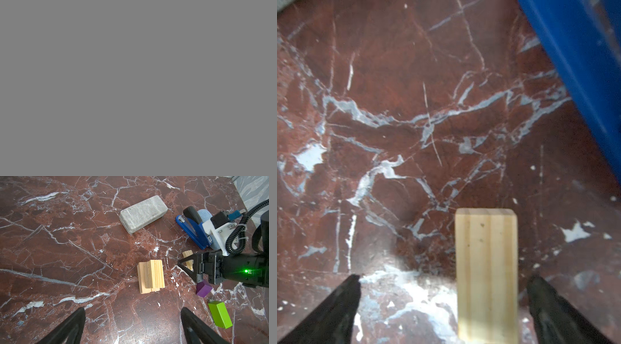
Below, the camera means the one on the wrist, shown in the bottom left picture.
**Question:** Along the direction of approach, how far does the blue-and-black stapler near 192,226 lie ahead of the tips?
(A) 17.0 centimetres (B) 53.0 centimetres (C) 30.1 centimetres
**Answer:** (C)

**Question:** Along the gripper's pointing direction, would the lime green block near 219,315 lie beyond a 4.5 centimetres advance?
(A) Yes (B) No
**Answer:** (A)

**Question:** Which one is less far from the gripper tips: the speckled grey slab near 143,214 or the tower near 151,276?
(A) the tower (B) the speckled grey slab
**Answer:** (A)

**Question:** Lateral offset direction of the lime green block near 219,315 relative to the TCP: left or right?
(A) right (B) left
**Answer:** (A)

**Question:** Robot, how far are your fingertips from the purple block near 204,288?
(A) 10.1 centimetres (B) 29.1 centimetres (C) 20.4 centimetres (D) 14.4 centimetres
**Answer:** (B)

